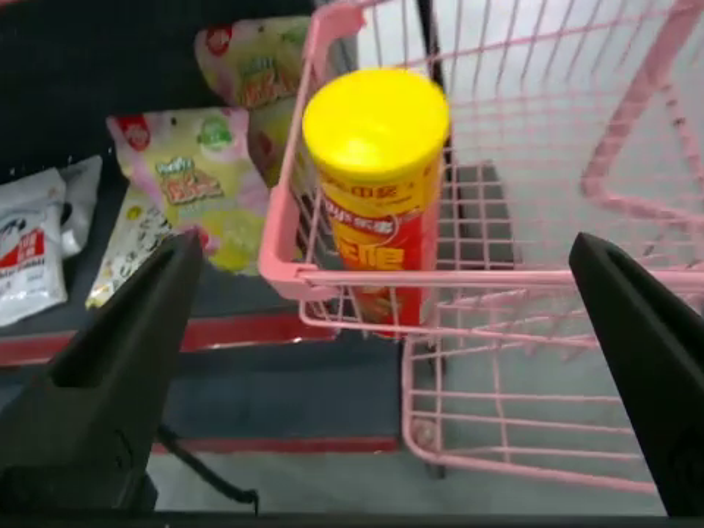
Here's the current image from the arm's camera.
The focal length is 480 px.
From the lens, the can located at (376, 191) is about 221 millimetres away.
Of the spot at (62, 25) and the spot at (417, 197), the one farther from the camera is the spot at (62, 25).
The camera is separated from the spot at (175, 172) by 485 millimetres.
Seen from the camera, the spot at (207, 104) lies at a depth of 652 millimetres.
